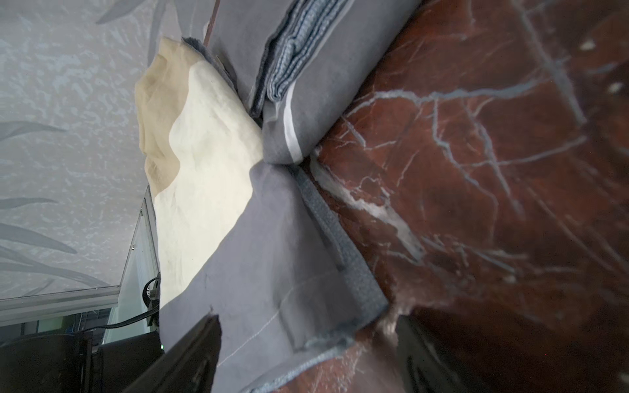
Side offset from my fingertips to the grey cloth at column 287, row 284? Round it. 0.01 m to the left
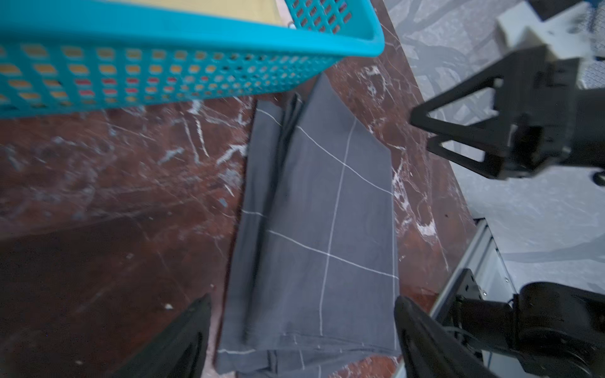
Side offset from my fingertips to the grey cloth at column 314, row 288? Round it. 0.01 m to the right
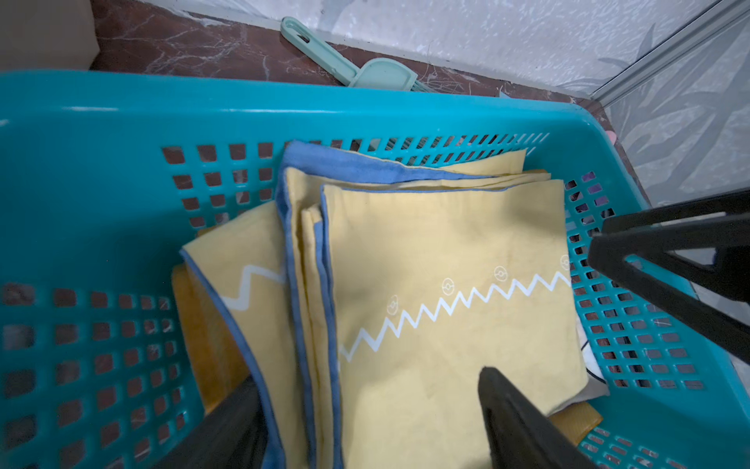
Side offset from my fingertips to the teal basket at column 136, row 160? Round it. 0.08 m to the left
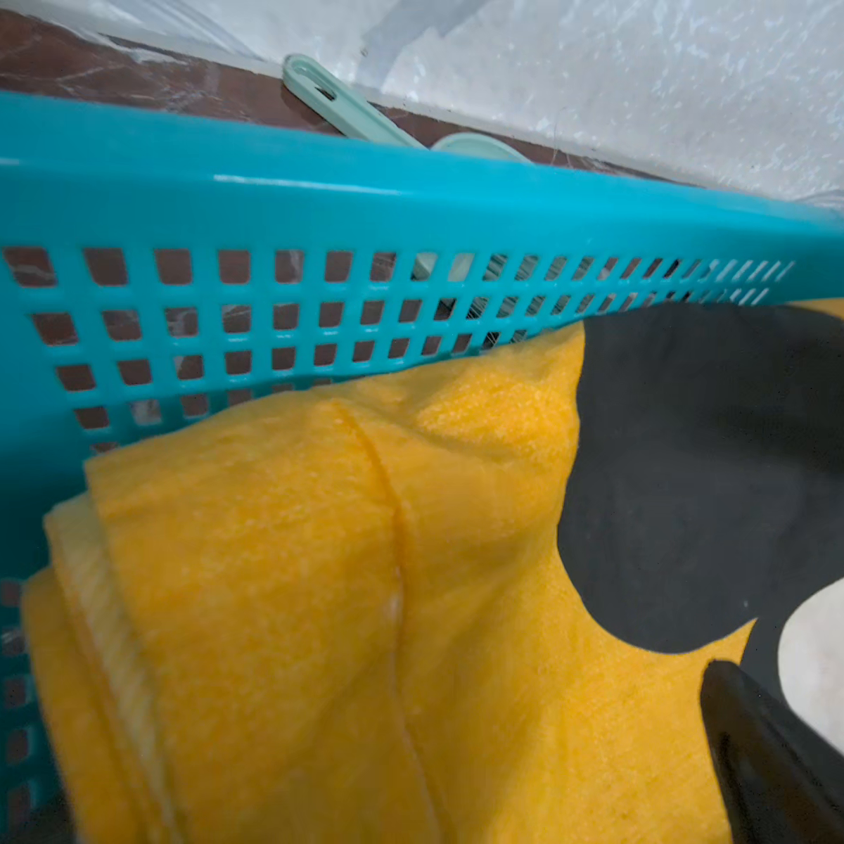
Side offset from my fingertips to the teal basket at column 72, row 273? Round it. 0.07 m to the left
